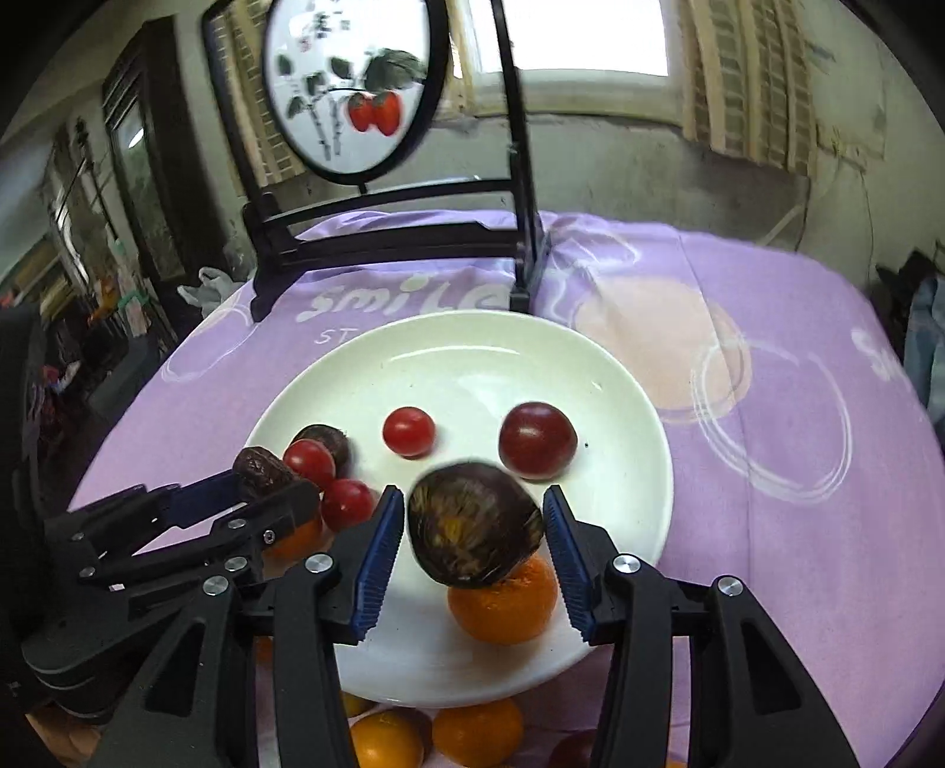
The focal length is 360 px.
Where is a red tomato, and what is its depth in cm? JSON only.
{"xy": [408, 433], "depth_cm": 20.6}
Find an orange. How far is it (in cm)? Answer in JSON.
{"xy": [510, 611], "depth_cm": 12.2}
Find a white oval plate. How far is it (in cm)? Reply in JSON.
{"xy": [460, 366], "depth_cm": 26.1}
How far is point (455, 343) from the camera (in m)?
0.27
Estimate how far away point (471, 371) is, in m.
0.26
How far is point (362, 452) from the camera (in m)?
0.23
